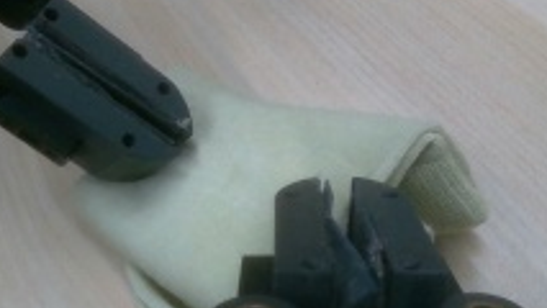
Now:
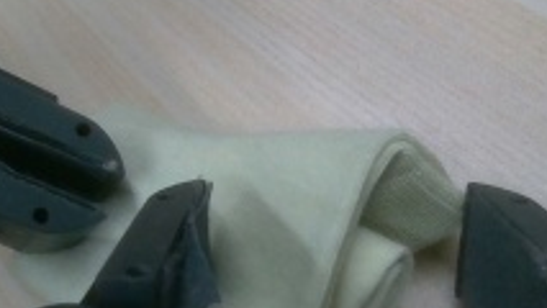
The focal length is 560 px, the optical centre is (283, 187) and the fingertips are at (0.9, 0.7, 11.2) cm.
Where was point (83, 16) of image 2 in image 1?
out of view
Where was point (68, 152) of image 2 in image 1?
[148, 106]
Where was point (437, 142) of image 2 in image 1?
[466, 144]
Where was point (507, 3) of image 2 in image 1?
out of view
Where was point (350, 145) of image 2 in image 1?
[389, 132]
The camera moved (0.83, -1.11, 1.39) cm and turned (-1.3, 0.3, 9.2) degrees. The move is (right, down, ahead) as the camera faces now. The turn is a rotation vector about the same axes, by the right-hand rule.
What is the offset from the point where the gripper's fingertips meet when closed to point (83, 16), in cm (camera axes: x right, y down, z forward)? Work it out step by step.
In image 1: out of view, so can't triangulate
Depth by eye: about 18.7 cm
Right of the camera = (x - centre x) * depth / focal length = (83 - 283) * 18.7 / 560 = -6.7 cm
Down from the camera = (y - centre y) * depth / focal length = (16 - 187) * 18.7 / 560 = -5.7 cm
From the fingertips = (right, down, depth) - fingertips = (-6.7, -5.7, 18.7) - (0.9, 0.7, 11.2) = (-7.6, -6.4, 7.5) cm
Between the fingers? no
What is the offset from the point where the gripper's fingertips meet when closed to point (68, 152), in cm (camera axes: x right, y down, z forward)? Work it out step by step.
In image 1: (148, 106)
Lens distortion: small
With the camera's turn undone = (148, 106) rotated by (1.3, -0.3, -9.2) degrees = (132, 116)
Disparity in x = 132 - 68 = 64 px
Pixels from centre = 132 - 283 = -151 px
Depth = (focal length * move right - pixels from centre * move ahead) / disparity = (560 * 0.83 - (-151) * 1.39) / 64 = (464.8 - (-209.89)) / 64 = 674.69 / 64 = 10.5 cm
Right of the camera = (x - centre x) * depth / focal length = (68 - 283) * 10.5 / 560 = -4.0 cm
Down from the camera = (y - centre y) * depth / focal length = (152 - 187) * 10.5 / 560 = -0.7 cm
From the fingertips = (right, down, depth) - fingertips = (-4.0, -0.7, 10.5) - (0.9, 0.7, 11.2) = (-4.9, -1.4, -0.7) cm
Between the fingers? maybe
